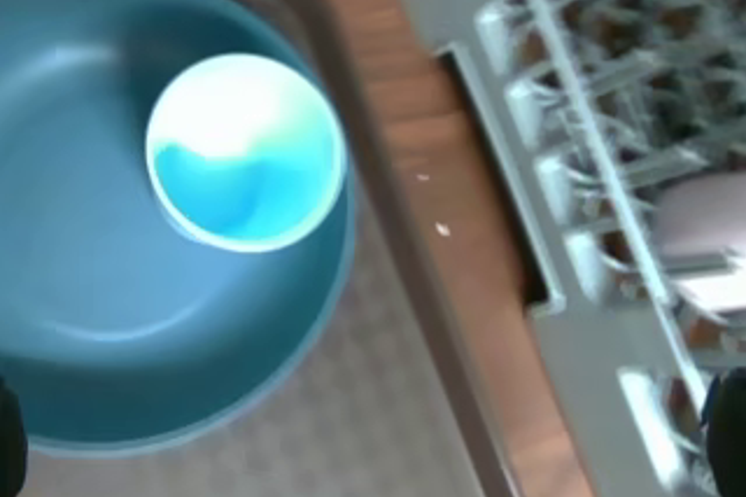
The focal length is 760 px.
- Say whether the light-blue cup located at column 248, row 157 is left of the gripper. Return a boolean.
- true
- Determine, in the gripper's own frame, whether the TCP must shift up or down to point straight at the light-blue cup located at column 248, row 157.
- down
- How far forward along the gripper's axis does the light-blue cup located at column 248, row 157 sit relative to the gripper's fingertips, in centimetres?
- 23.4 centimetres
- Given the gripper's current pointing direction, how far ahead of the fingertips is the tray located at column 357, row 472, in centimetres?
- 18.8 centimetres
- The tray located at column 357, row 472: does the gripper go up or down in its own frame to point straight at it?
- down
